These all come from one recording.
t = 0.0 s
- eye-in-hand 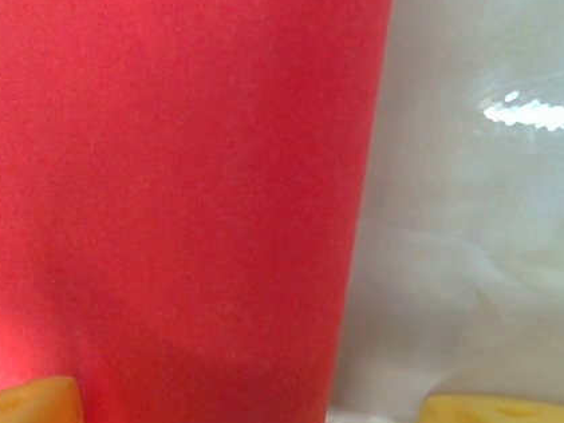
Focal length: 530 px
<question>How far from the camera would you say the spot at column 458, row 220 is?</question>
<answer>7.3 cm</answer>
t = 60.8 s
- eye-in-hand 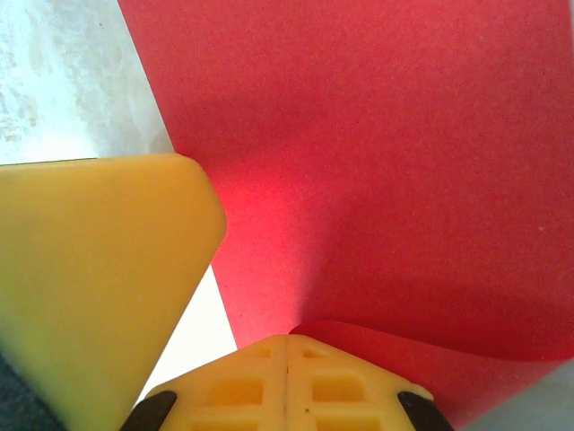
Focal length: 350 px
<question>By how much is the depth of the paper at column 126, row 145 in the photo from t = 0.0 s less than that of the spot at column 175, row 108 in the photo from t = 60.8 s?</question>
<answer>2.8 cm</answer>
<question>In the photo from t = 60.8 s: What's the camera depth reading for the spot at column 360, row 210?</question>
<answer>7.1 cm</answer>
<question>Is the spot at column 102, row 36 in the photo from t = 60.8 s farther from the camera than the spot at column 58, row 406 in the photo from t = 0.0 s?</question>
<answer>Yes</answer>
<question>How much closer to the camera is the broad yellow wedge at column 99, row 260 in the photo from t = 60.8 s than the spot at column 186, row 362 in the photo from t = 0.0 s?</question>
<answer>3.6 cm</answer>
